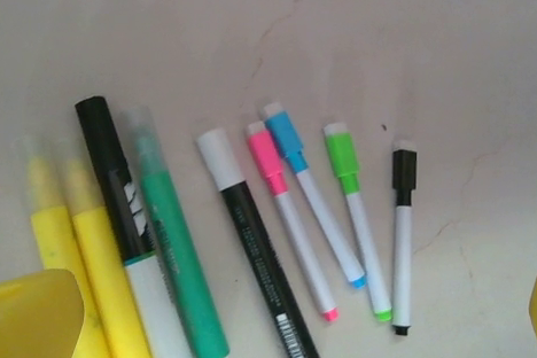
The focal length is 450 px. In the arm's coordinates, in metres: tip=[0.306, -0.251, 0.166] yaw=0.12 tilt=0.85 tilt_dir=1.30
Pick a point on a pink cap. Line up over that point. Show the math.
Pink cap: pixel (264, 149)
Spot straight below the gripper: (191, 280)
Offset right in the picture ≈ 0.034 m
Offset up in the picture ≈ 0.067 m
Picture right, in the arm's axes = (cos(yaw), sin(yaw)) = (cos(0.12), sin(0.12)) = (0.993, 0.120)
Picture up, in the arm's axes = (-sin(yaw), cos(yaw)) = (-0.120, 0.993)
Move = offset right × picture right + offset up × picture up = 0.034 × (0.993, 0.120) + 0.067 × (-0.120, 0.993) = (0.026, 0.071) m
Target = tip + move = (0.306, -0.251) + (0.026, 0.071) = (0.332, -0.180) m
Length of the move = √(0.026² + 0.071²) = 0.076 m
Already lined up (within 0.02 m)? 0.076 ≥ 0.02, so no
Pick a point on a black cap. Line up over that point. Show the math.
Black cap: pixel (403, 164)
Spot straight below the gripper: (191, 280)
Offset right in the picture ≈ 0.124 m
Offset up in the picture ≈ 0.067 m
Picture right, in the arm's axes = (cos(yaw), sin(yaw)) = (cos(0.12), sin(0.12)) = (0.993, 0.120)
Picture up, in the arm's axes = (-sin(yaw), cos(yaw)) = (-0.120, 0.993)
Move = offset right × picture right + offset up × picture up = 0.124 × (0.993, 0.120) + 0.067 × (-0.120, 0.993) = (0.115, 0.081) m
Target = tip + move = (0.306, -0.251) + (0.115, 0.081) = (0.421, -0.170) m
Length of the move = √(0.115² + 0.081²) = 0.141 m
Already lined up (within 0.02 m)? 0.141 ≥ 0.02, so no
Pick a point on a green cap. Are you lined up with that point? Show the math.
Green cap: pixel (340, 149)
Spot straight below the gripper: (191, 280)
Offset right in the picture ≈ 0.080 m
Offset up in the picture ≈ 0.072 m
Picture right, in the arm's axes = (cos(yaw), sin(yaw)) = (cos(0.12), sin(0.12)) = (0.993, 0.120)
Picture up, in the arm's axes = (-sin(yaw), cos(yaw)) = (-0.120, 0.993)
Move = offset right × picture right + offset up × picture up = 0.080 × (0.993, 0.120) + 0.072 × (-0.120, 0.993) = (0.071, 0.081) m
Target = tip + move = (0.306, -0.251) + (0.071, 0.081) = (0.377, -0.170) m
Length of the move = √(0.071² + 0.081²) = 0.108 m
Lined up (within 0.02 m)? 0.108 ≥ 0.02, so no
